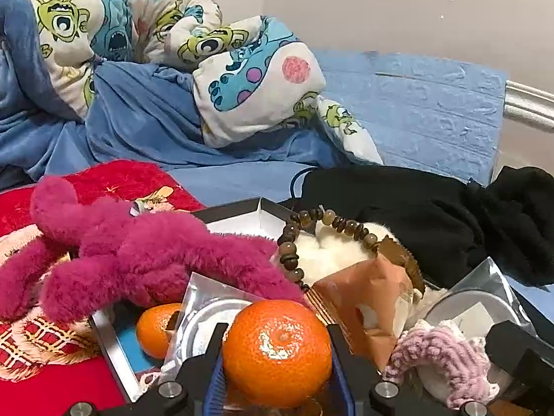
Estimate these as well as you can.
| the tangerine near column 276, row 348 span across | 35 mm |
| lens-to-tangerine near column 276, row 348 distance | 89 mm |
